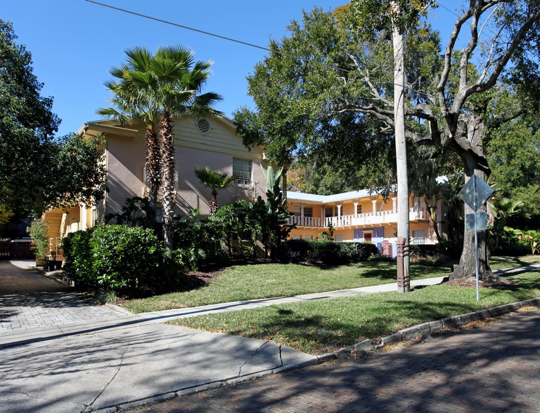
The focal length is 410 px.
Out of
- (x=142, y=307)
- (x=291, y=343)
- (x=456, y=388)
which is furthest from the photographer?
(x=142, y=307)

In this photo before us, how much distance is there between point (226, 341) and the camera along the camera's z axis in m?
7.17

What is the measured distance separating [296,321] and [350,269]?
429 inches

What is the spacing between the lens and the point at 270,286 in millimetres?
13828

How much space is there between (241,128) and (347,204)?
80.3 feet

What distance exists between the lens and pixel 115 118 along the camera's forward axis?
659 inches

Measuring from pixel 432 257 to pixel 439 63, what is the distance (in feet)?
35.0

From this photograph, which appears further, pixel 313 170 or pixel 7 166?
pixel 313 170

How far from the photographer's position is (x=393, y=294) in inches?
451

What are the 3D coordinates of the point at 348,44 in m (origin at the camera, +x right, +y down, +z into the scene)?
(2.88, -5.93, 15.17)

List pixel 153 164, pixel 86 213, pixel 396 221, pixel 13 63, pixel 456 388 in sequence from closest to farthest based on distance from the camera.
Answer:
pixel 456 388
pixel 13 63
pixel 153 164
pixel 86 213
pixel 396 221

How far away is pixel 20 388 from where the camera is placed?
202 inches

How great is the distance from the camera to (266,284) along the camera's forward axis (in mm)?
14305

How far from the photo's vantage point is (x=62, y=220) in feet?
82.0

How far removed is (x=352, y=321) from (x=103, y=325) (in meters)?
5.14

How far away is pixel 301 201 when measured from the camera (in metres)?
37.1

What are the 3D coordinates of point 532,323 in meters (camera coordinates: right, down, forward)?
(5.50, 2.46, 8.68)

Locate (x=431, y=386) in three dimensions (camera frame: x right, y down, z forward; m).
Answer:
(1.97, 2.19, 5.03)

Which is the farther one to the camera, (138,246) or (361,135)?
(361,135)

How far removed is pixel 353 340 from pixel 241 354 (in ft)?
6.47

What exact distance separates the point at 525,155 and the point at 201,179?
26038mm

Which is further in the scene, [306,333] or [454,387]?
[306,333]

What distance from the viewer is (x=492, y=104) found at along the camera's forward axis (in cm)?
1634
